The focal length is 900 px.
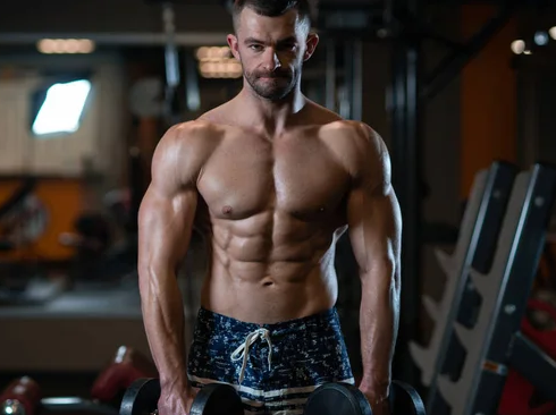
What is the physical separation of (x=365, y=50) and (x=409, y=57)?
125cm

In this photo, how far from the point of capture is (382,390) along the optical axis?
1.53m

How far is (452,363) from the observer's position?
295 cm

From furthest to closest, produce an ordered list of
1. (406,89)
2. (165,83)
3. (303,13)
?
1. (165,83)
2. (406,89)
3. (303,13)

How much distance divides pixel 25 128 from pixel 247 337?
281 inches

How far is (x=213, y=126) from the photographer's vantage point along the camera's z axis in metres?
1.54

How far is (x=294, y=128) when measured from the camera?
155 centimetres

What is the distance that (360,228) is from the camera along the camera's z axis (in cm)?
155

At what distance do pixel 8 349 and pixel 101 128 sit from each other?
13.8ft

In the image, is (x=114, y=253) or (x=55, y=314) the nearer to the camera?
(x=55, y=314)

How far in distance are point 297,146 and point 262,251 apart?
0.19 metres

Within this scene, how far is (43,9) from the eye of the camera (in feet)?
15.2

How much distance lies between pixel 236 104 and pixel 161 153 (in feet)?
0.51

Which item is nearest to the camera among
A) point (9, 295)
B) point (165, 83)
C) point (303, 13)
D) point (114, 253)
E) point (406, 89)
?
point (303, 13)

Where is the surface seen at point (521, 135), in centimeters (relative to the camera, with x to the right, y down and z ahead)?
(140, -41, 518)

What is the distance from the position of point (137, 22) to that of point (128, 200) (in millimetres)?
2493

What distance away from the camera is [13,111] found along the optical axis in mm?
8104

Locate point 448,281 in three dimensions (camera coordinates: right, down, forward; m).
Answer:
(0.63, 0.27, 3.30)

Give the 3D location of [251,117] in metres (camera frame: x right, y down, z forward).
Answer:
(-0.05, -0.15, 1.54)

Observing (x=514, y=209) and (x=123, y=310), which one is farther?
(x=123, y=310)

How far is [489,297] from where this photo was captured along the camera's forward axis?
264 cm

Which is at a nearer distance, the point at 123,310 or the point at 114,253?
the point at 123,310

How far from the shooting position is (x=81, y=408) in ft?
10.1
